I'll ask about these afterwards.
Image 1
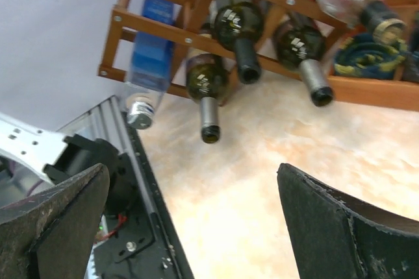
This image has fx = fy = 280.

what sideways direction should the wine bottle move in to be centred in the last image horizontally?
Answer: Left
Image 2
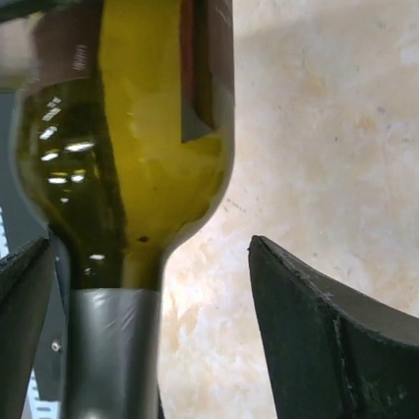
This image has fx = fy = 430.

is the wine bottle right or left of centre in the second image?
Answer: Left
